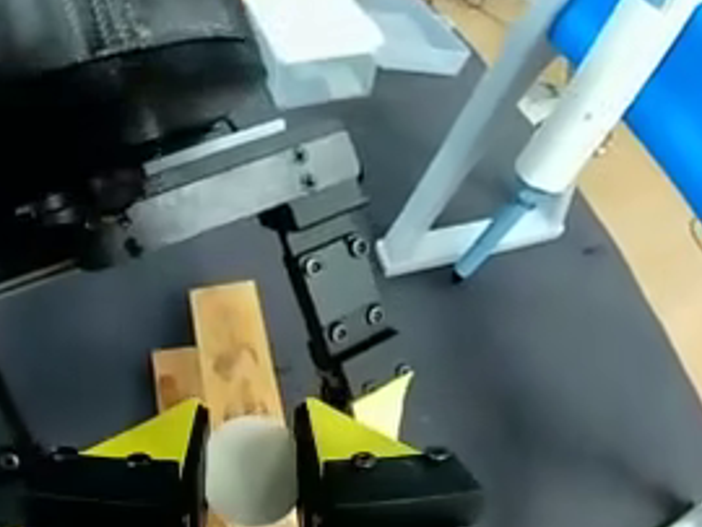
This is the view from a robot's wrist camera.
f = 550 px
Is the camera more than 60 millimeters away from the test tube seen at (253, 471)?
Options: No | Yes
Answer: Yes
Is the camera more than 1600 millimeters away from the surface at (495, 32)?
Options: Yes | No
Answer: Yes
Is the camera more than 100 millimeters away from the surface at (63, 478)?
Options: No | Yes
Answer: No
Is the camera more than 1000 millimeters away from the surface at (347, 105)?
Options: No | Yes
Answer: No
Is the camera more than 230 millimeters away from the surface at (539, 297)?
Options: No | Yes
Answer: Yes
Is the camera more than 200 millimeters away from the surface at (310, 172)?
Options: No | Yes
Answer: No
